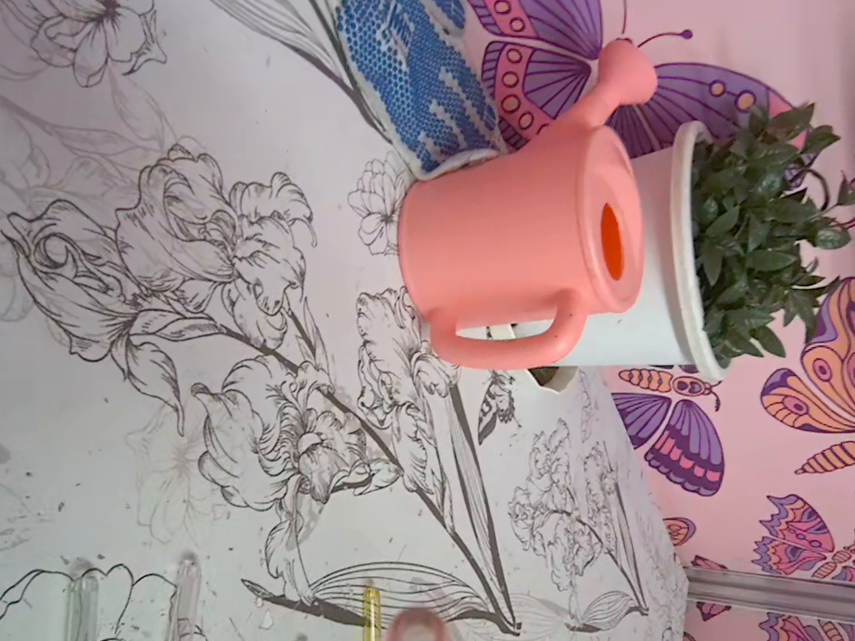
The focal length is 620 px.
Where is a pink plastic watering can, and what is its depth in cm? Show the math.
Pixel: (519, 231)
Edge pixels: (505, 155), (618, 312)
Span in the image = sqrt((618 - 505)**2 + (312 - 155)**2) = 193 px
Actual span ~ 10.4 cm
Distance from the camera = focal length * actual span / span in the image = 620 * 10.4 / 193 = 33.4 cm
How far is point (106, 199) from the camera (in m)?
0.233
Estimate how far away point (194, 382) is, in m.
0.258
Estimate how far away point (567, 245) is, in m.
0.317
